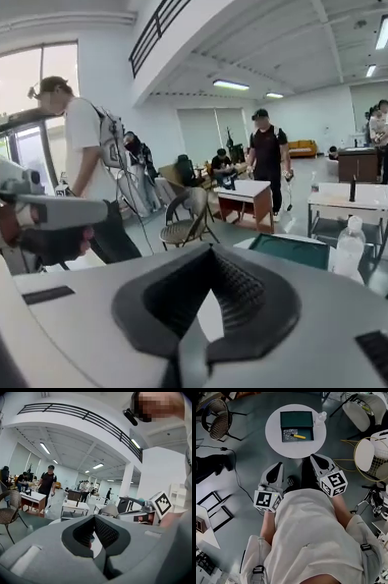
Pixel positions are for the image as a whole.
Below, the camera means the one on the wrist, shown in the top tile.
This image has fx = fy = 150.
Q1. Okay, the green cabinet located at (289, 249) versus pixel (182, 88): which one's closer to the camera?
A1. green cabinet located at (289, 249)

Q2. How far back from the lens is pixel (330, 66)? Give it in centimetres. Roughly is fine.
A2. 220

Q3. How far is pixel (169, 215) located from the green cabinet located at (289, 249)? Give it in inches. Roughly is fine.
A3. 53

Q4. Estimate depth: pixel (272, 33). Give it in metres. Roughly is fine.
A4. 1.38

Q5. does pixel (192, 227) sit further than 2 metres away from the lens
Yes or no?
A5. no

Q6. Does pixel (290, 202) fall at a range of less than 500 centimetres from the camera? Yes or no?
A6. yes

